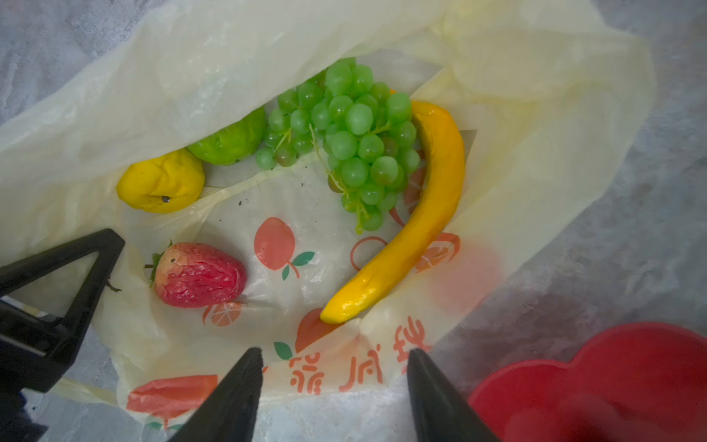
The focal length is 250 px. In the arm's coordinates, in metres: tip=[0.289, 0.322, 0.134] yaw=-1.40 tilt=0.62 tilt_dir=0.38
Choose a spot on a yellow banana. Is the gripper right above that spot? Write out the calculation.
Yellow banana: pixel (420, 214)
Spot straight below the gripper: (357, 312)
Error right in the picture ~ 0.048 m
Error up in the picture ~ 0.068 m
Picture right, in the arm's axes = (cos(yaw), sin(yaw)) = (cos(-1.40), sin(-1.40)) = (0.170, -0.985)
Picture up, in the arm's axes = (-sin(yaw), cos(yaw)) = (0.985, 0.170)
Move = error right * picture right + error up * picture up = 0.048 * (0.170, -0.985) + 0.068 * (0.985, 0.170) = (0.075, -0.036) m
Target = tip + move = (0.289, 0.322) + (0.075, -0.036) = (0.364, 0.286) m
Length of the move = sqrt(0.075**2 + (-0.036)**2) = 0.083 m
Lined up (within 0.02 m)? 0.083 >= 0.02, so no
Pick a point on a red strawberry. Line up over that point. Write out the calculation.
Red strawberry: pixel (199, 275)
Spot straight below the gripper: (357, 312)
Error right in the picture ~ -0.123 m
Error up in the picture ~ 0.024 m
Picture right, in the arm's axes = (cos(yaw), sin(yaw)) = (cos(-1.40), sin(-1.40)) = (0.170, -0.985)
Picture up, in the arm's axes = (-sin(yaw), cos(yaw)) = (0.985, 0.170)
Move = error right * picture right + error up * picture up = -0.123 * (0.170, -0.985) + 0.024 * (0.985, 0.170) = (0.003, 0.125) m
Target = tip + move = (0.289, 0.322) + (0.003, 0.125) = (0.292, 0.447) m
Length of the move = sqrt(0.003**2 + 0.125**2) = 0.125 m
Already lined up (within 0.02 m)? 0.125 >= 0.02, so no
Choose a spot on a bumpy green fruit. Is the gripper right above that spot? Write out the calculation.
Bumpy green fruit: pixel (229, 141)
Spot straight below the gripper: (357, 312)
Error right in the picture ~ -0.098 m
Error up in the picture ~ 0.122 m
Picture right, in the arm's axes = (cos(yaw), sin(yaw)) = (cos(-1.40), sin(-1.40)) = (0.170, -0.985)
Picture up, in the arm's axes = (-sin(yaw), cos(yaw)) = (0.985, 0.170)
Move = error right * picture right + error up * picture up = -0.098 * (0.170, -0.985) + 0.122 * (0.985, 0.170) = (0.104, 0.117) m
Target = tip + move = (0.289, 0.322) + (0.104, 0.117) = (0.393, 0.439) m
Length of the move = sqrt(0.104**2 + 0.117**2) = 0.157 m
Lined up (within 0.02 m)? 0.157 >= 0.02, so no
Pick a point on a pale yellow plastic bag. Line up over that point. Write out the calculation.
Pale yellow plastic bag: pixel (536, 115)
Spot straight below the gripper: (357, 312)
Error right in the picture ~ 0.102 m
Error up in the picture ~ 0.109 m
Picture right, in the arm's axes = (cos(yaw), sin(yaw)) = (cos(-1.40), sin(-1.40)) = (0.170, -0.985)
Picture up, in the arm's axes = (-sin(yaw), cos(yaw)) = (0.985, 0.170)
Move = error right * picture right + error up * picture up = 0.102 * (0.170, -0.985) + 0.109 * (0.985, 0.170) = (0.125, -0.082) m
Target = tip + move = (0.289, 0.322) + (0.125, -0.082) = (0.414, 0.240) m
Length of the move = sqrt(0.125**2 + (-0.082)**2) = 0.149 m
Already lined up (within 0.02 m)? 0.149 >= 0.02, so no
